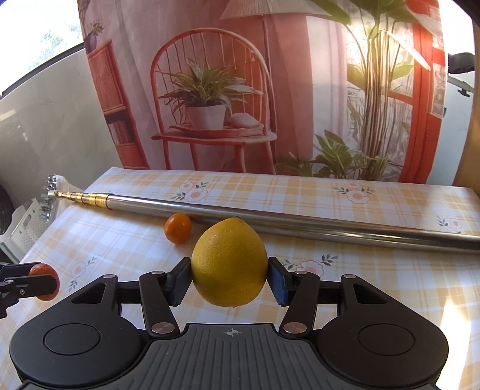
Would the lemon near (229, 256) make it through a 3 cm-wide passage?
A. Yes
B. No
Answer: B. No
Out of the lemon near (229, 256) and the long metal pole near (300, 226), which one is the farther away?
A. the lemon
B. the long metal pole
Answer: B. the long metal pole
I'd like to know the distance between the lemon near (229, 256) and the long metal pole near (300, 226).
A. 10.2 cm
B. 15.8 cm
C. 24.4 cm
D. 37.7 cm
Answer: B. 15.8 cm
